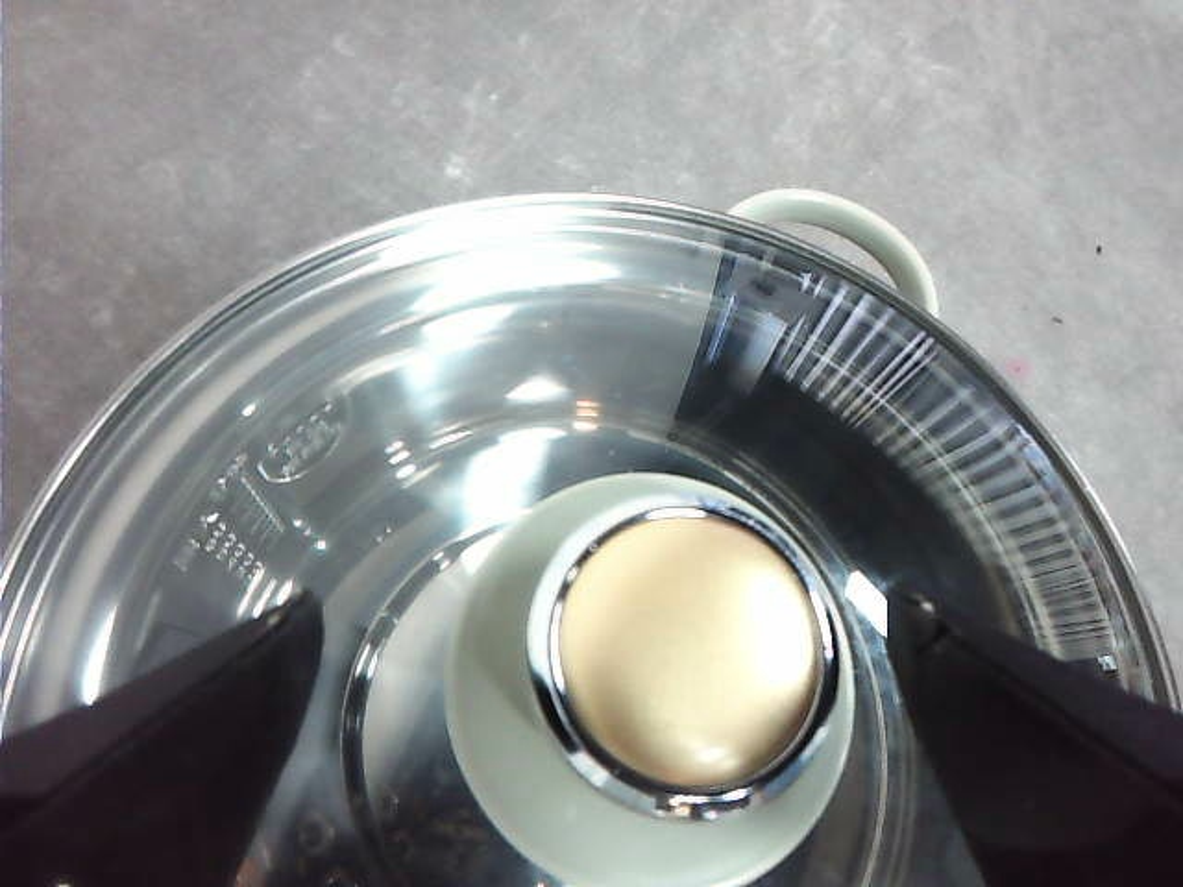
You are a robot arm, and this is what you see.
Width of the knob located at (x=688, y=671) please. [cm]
about 3.9 centimeters
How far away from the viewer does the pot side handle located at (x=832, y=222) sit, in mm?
about 252 millimeters
